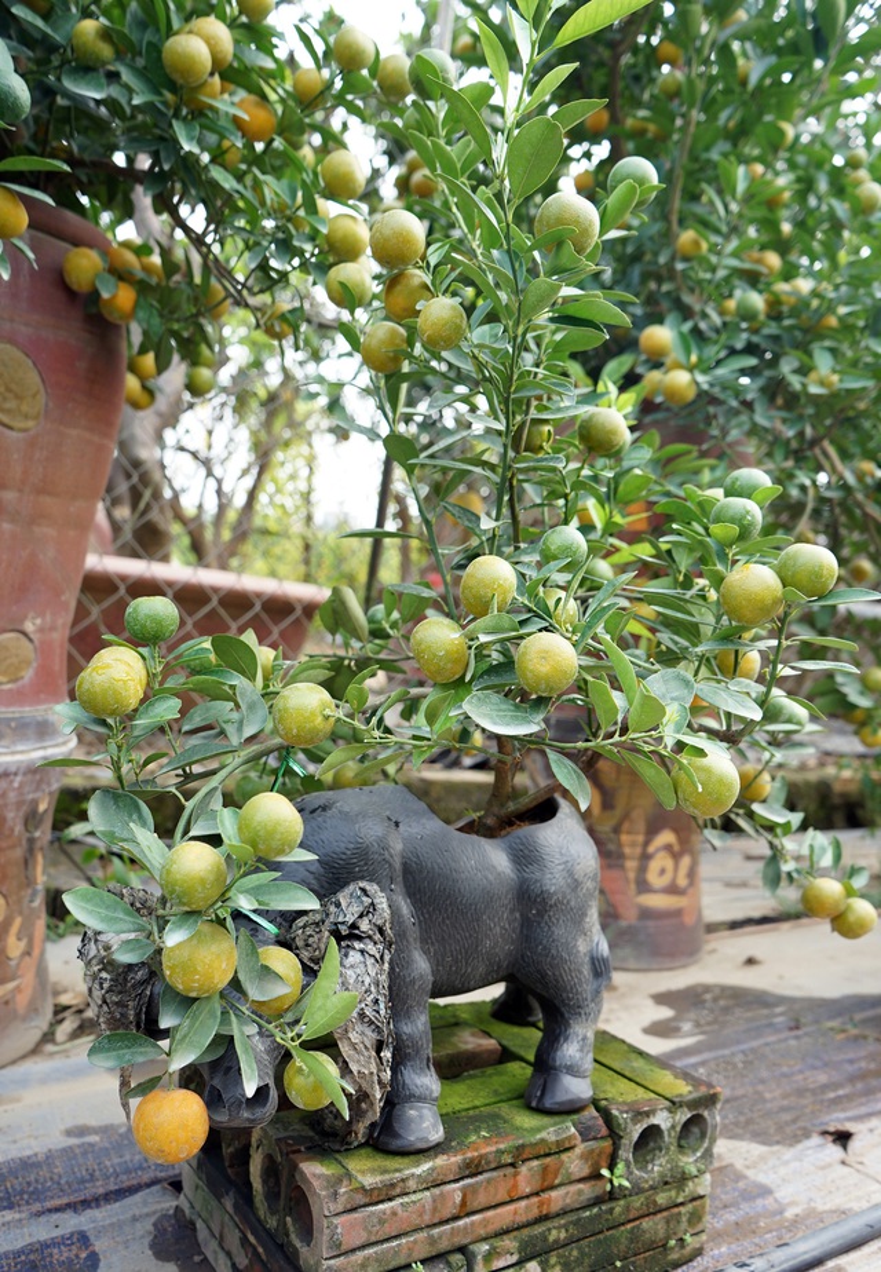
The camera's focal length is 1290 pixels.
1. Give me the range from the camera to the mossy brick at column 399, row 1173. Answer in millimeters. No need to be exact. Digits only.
796
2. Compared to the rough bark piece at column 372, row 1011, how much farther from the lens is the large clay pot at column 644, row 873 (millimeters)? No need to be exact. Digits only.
702
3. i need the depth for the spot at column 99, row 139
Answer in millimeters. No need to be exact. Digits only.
1104
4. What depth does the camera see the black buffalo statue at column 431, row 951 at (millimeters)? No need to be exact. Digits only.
855
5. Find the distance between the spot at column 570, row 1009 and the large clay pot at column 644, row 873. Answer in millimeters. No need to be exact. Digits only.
600
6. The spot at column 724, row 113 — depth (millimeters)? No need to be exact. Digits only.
1442
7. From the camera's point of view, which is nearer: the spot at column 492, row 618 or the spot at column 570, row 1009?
spot at column 492, row 618
